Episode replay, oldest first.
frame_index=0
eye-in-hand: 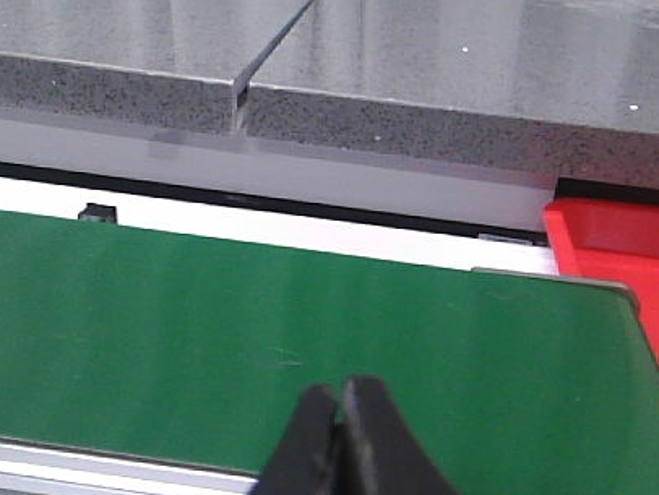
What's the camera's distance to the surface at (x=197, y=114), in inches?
21.2 inches
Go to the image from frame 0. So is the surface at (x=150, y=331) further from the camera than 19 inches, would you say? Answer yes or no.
no
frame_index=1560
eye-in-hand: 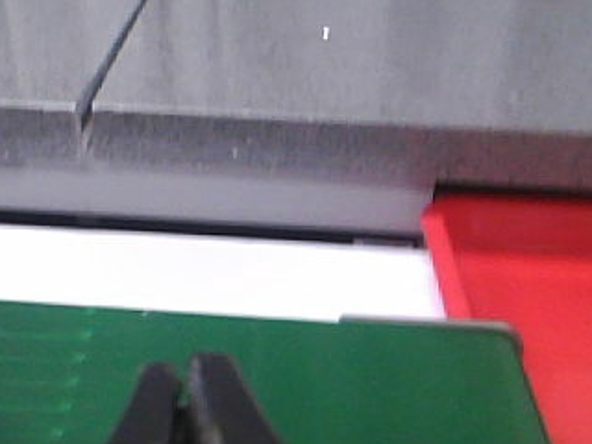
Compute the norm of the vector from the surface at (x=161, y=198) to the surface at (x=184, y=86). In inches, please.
3.0 inches
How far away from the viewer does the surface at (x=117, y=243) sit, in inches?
23.2 inches
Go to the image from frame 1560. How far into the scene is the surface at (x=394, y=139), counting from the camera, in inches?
21.7 inches
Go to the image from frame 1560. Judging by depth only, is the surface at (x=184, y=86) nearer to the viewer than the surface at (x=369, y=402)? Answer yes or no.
no
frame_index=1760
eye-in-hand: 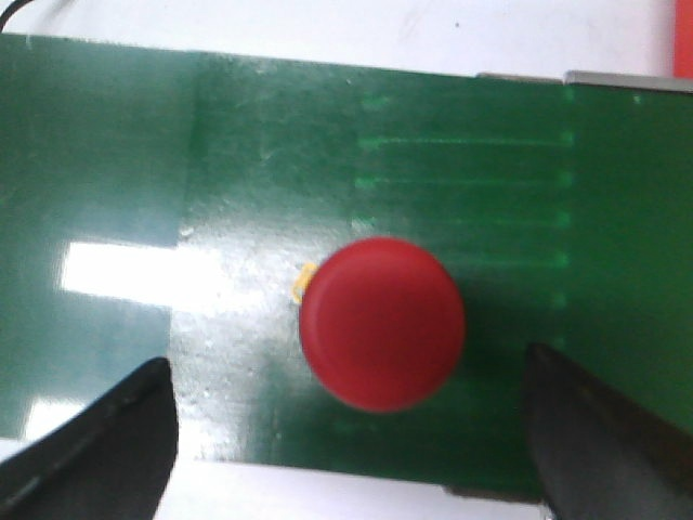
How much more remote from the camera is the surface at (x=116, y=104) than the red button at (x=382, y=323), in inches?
2.8 inches
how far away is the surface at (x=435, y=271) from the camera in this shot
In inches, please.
5.4 inches
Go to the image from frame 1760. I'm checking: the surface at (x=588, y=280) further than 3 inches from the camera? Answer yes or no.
yes
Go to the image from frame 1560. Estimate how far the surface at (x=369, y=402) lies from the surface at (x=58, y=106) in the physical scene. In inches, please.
11.0 inches
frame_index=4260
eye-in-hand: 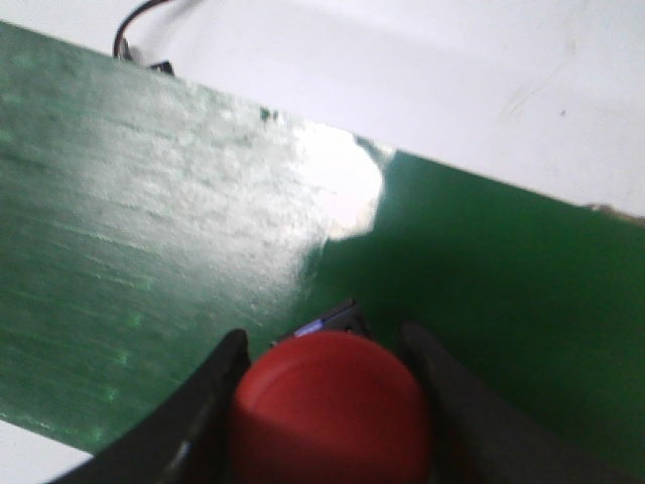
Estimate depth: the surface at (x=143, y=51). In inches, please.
10.6 inches
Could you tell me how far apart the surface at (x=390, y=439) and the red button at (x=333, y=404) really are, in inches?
0.4 inches
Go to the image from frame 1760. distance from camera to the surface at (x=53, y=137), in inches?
8.1 inches
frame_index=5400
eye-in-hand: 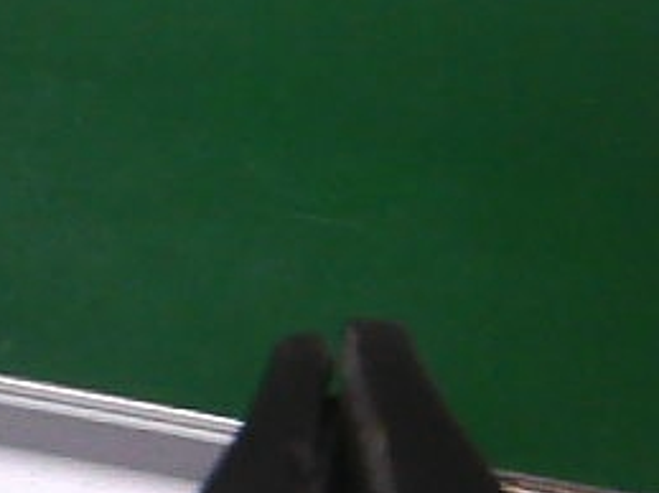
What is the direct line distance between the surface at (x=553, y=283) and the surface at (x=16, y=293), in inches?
4.9 inches
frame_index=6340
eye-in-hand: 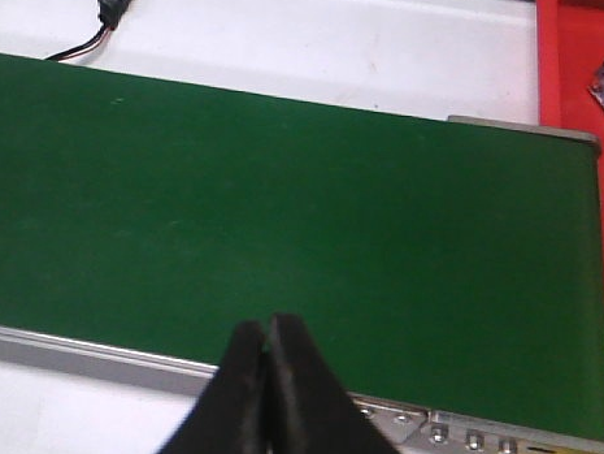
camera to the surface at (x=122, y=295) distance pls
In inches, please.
11.3 inches
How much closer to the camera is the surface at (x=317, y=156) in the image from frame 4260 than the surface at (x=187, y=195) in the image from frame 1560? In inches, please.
15.7 inches
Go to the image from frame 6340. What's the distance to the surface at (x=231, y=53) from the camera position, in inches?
17.4 inches
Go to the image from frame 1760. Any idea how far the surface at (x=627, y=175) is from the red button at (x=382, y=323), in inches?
4.9 inches
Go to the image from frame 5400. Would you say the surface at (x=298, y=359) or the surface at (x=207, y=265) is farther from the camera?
the surface at (x=207, y=265)
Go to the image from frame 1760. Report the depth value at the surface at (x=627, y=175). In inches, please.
7.9 inches
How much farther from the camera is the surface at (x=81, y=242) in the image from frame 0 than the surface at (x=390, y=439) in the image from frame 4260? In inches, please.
11.6 inches
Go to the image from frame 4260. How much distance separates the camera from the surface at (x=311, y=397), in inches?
3.3 inches
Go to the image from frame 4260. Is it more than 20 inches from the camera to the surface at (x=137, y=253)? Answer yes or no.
no
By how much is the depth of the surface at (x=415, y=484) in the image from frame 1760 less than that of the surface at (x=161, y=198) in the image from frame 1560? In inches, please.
13.3 inches
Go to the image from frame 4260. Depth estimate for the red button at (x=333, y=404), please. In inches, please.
3.3 inches
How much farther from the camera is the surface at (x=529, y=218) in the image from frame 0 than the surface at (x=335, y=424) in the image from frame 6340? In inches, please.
19.0 inches
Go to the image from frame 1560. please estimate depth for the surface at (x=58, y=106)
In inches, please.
21.3 inches
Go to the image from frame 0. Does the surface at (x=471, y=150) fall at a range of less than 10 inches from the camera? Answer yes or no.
no
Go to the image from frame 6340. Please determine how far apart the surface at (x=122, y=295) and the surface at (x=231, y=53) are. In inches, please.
8.7 inches
